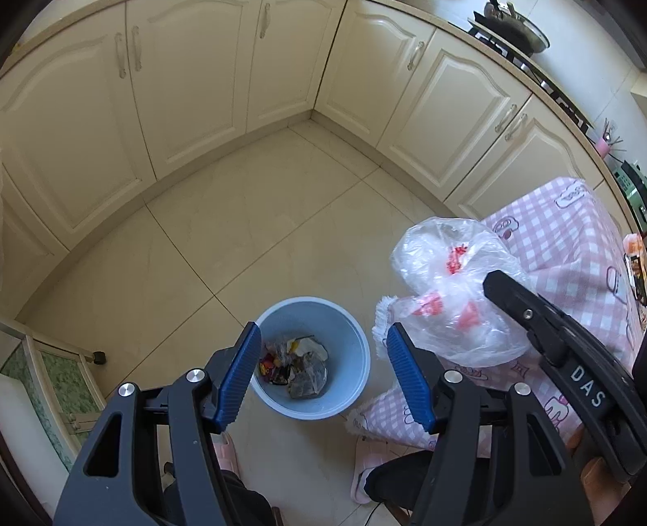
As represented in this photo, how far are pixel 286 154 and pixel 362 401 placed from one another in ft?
3.370

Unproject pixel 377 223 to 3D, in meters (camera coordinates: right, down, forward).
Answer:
(0.219, -0.163, 1.008)

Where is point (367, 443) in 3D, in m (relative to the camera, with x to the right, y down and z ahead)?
(0.129, 0.533, 0.601)

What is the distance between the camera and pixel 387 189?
112.0 cm

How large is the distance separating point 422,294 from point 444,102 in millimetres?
965

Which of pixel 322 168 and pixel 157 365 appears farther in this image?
pixel 322 168

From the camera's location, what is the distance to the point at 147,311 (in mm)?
631

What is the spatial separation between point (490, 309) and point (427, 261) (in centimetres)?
5.2

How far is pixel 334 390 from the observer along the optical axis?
541 mm

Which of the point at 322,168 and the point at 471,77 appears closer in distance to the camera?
the point at 471,77

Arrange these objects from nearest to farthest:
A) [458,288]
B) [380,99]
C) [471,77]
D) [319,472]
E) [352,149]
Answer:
[458,288] → [319,472] → [471,77] → [380,99] → [352,149]

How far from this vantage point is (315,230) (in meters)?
0.916

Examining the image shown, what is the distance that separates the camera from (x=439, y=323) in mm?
137

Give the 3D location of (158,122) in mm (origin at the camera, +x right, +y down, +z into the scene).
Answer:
(-515, -439, 571)

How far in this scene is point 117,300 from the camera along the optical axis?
1.997 ft

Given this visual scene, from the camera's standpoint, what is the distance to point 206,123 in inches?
29.32

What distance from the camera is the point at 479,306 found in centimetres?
13.0

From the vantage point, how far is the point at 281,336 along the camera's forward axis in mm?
638

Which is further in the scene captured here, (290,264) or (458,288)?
(290,264)

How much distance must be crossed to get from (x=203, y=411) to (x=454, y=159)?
1.113 m

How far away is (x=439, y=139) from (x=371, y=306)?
0.726 m

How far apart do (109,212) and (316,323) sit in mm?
797

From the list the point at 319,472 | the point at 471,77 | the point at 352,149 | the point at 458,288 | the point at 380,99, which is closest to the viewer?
the point at 458,288
